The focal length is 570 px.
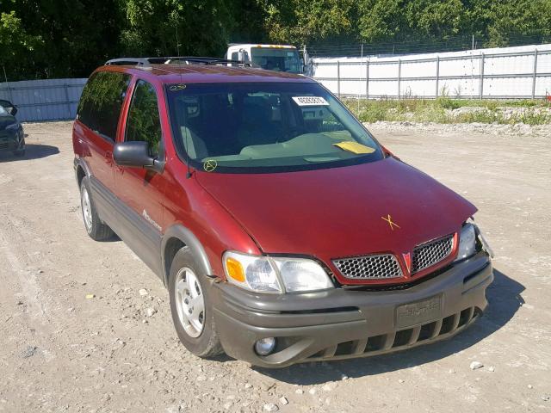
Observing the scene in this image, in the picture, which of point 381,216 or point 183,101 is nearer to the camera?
point 381,216

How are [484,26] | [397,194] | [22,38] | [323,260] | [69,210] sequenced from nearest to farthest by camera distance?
[323,260] → [397,194] → [69,210] → [22,38] → [484,26]

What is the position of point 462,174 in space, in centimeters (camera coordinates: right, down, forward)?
(324, -56, 989)

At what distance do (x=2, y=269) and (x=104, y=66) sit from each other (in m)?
2.46

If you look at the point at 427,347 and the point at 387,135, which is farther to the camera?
the point at 387,135

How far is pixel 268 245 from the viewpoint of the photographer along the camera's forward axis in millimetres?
3135

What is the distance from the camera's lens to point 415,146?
14.0 m

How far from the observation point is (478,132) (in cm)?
1630

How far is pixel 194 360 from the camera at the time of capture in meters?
3.72

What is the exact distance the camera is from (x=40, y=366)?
369cm

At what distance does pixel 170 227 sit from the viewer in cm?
381

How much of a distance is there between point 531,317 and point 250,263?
238 cm

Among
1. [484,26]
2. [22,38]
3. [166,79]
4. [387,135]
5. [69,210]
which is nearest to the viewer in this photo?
[166,79]

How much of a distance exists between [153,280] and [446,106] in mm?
18920

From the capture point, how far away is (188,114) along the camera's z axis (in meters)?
4.25

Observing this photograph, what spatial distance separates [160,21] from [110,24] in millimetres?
3397

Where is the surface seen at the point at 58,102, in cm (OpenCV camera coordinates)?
(-891, -427, 2350)

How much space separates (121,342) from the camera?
4.00 meters

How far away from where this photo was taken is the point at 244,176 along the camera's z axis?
378 cm

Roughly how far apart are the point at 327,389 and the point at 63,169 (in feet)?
31.1

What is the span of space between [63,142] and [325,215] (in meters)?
14.3

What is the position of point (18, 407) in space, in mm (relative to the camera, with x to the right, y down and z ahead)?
(-1462, 1143, 3248)

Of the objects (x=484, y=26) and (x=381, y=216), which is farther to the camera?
(x=484, y=26)
